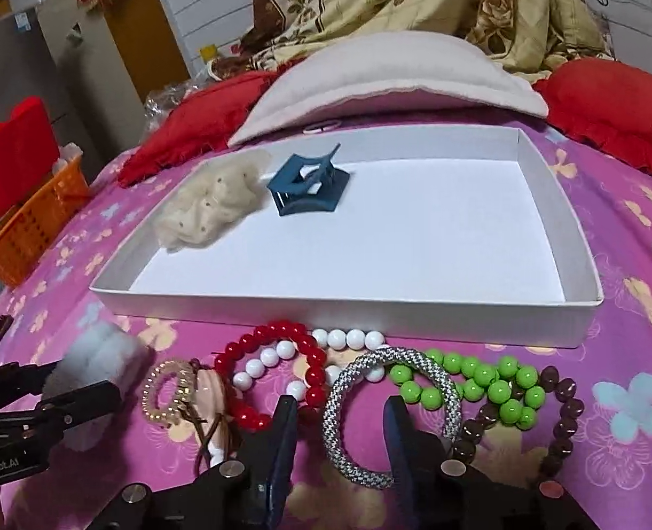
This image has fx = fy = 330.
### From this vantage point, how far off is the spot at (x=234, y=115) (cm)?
About 50 cm

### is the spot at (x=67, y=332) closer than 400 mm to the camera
Yes

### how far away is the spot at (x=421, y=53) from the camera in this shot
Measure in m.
About 0.35 m

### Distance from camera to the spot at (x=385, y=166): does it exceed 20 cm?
Yes

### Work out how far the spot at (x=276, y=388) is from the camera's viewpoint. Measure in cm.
About 15 cm

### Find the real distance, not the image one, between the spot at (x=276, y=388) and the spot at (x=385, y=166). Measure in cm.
About 22 cm

